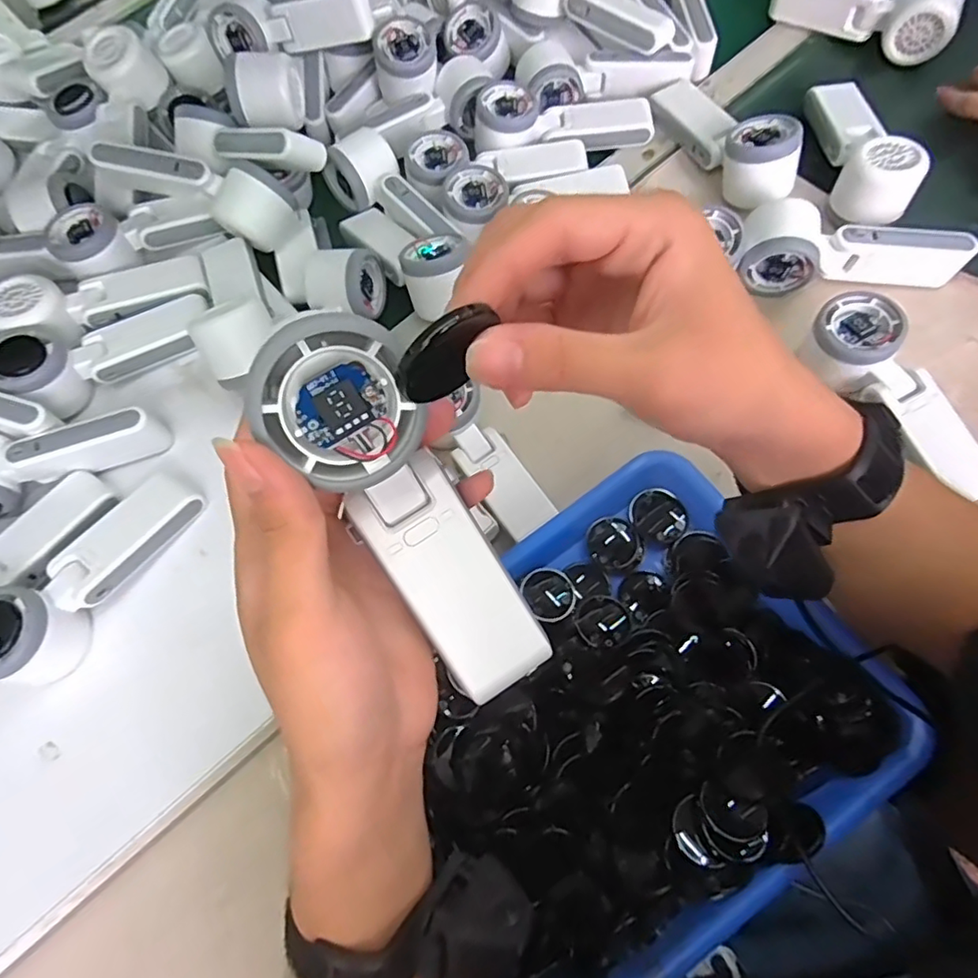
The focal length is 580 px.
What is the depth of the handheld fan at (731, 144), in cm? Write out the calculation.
Edges: (650, 103), (800, 153)
Physical span ≈ 14.3 cm
Span in pixels = √((800 - 650)² + (153 - 103)²) = 158 px
Depth = focal length × physical span / span in pixels = 580 × 14.3 / 158 = 52.5 cm
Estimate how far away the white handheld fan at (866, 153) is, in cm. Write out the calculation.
Edges: (852, 81), (852, 223)
Physical span ≈ 12.2 cm
Span in pixels = 223 - 81 = 142 px
Depth = focal length × physical span / span in pixels = 580 × 12.2 / 142 = 49.8 cm
